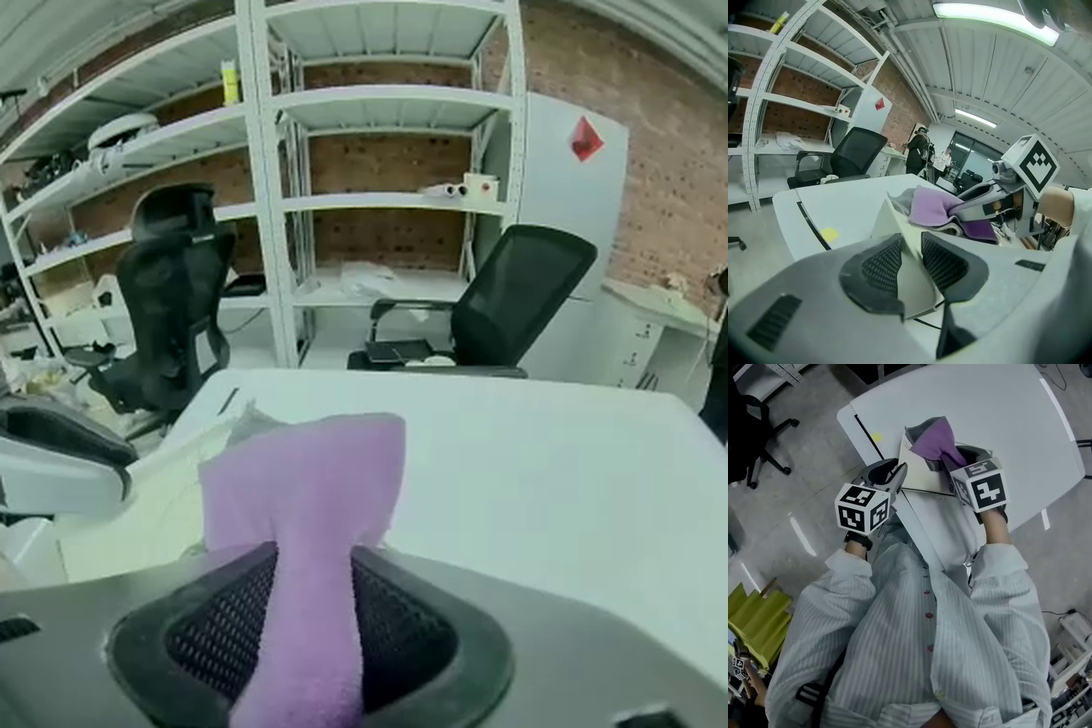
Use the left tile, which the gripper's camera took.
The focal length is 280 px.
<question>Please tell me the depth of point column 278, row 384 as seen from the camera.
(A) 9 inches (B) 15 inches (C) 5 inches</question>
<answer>(B)</answer>
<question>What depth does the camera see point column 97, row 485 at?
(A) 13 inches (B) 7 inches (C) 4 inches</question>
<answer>(C)</answer>
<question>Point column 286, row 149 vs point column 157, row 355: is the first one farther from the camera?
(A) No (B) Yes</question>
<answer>(B)</answer>
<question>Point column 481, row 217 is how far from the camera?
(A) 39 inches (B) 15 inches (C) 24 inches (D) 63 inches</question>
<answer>(D)</answer>
